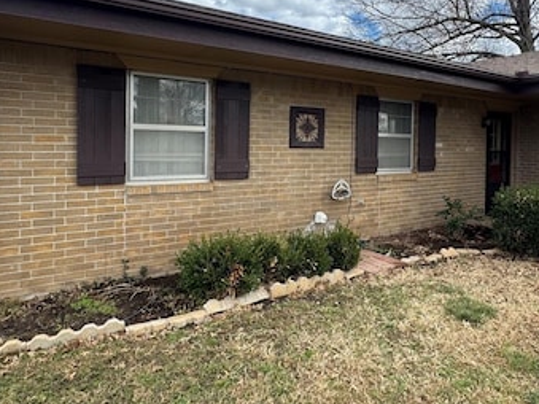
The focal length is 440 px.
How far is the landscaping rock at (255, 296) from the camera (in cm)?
427.3
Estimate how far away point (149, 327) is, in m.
3.570
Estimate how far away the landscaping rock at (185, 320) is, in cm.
374.8
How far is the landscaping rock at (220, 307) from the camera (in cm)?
402.0
